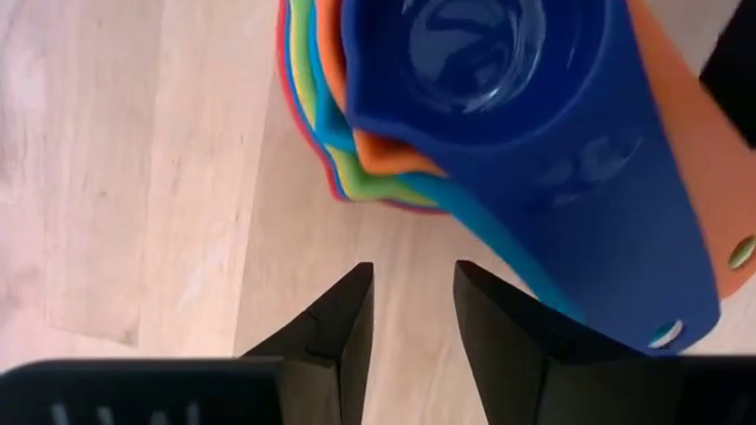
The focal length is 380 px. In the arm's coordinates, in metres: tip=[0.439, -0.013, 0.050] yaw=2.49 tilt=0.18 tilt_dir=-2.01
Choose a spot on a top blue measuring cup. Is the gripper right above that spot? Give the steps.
Top blue measuring cup: at (502, 82)
Going straight down, the gripper lands at: (410, 240)
Offset right in the image ≈ 0.016 m
Offset up in the image ≈ 0.051 m
Image right, in the arm's axes = (cos(yaw), sin(yaw)) = (cos(2.49), sin(2.49)) = (-0.795, 0.606)
Image up, in the arm's axes = (-sin(yaw), cos(yaw)) = (-0.606, -0.795)
Move = offset right · image right + offset up · image up = 0.016 · (-0.795, 0.606) + 0.051 · (-0.606, -0.795) = (-0.044, -0.031) m
Target = tip + move = (0.439, -0.013) + (-0.044, -0.031) = (0.395, -0.044) m
Length of the move = √((-0.044)² + (-0.031)²) = 0.054 m
Lined up (within 0.02 m)? 0.054 ≥ 0.02, so no
